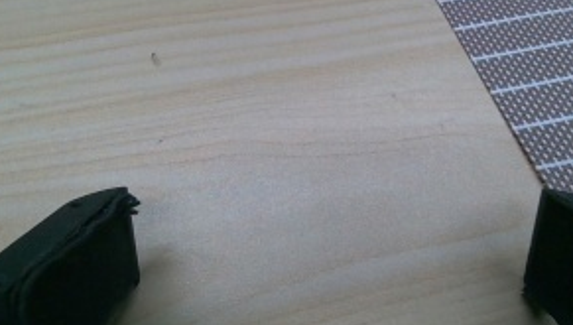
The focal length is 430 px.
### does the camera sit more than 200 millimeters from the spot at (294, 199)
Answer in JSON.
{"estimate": false}

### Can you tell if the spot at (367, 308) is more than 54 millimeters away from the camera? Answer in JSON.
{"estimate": true}

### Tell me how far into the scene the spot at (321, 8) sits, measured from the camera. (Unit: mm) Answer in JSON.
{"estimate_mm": 139}

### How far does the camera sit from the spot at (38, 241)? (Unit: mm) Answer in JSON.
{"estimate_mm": 66}

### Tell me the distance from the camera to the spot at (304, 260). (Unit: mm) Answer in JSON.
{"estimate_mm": 96}

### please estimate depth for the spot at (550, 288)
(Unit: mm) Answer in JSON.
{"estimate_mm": 78}

